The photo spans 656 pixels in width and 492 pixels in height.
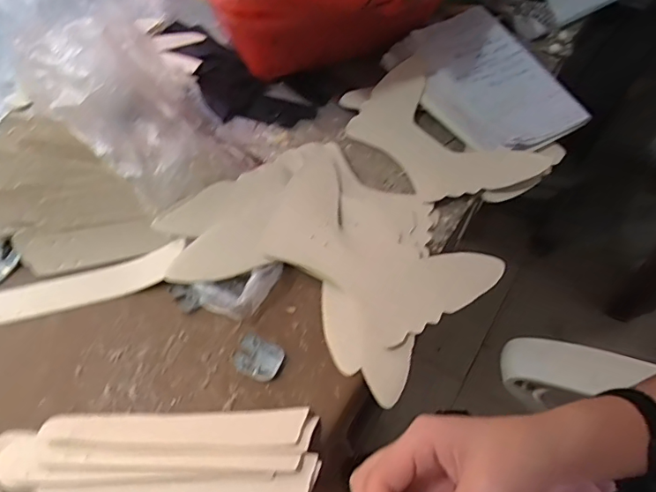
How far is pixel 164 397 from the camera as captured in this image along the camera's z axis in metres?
0.40

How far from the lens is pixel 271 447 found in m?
0.36

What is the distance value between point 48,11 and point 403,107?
18.12 inches

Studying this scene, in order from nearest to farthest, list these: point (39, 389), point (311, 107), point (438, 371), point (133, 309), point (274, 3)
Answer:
point (39, 389), point (133, 309), point (274, 3), point (311, 107), point (438, 371)

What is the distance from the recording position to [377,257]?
47.3cm

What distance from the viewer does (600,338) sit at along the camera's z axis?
1.31 meters

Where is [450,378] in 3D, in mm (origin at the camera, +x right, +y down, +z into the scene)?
(295, 321, 1250)

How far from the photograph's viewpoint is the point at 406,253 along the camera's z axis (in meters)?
0.48

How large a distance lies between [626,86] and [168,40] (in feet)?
3.11

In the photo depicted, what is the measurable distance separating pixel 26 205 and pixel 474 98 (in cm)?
50.2

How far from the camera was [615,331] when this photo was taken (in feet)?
4.31

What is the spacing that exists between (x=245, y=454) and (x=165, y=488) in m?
0.06

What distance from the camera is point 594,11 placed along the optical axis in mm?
812

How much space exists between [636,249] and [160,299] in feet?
5.22

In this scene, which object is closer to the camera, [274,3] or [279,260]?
[279,260]

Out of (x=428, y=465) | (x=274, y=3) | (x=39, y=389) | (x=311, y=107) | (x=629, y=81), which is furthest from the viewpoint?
(x=629, y=81)

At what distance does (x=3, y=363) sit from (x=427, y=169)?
0.44 metres

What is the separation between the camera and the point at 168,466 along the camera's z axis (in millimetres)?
351

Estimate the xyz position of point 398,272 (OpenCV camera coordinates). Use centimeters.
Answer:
(6.4, 2.3, 46.3)

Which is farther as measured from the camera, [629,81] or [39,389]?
[629,81]

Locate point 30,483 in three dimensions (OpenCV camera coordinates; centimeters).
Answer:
(-19.9, 15.9, 34.2)

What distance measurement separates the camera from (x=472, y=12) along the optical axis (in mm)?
675

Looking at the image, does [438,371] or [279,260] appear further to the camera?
[438,371]
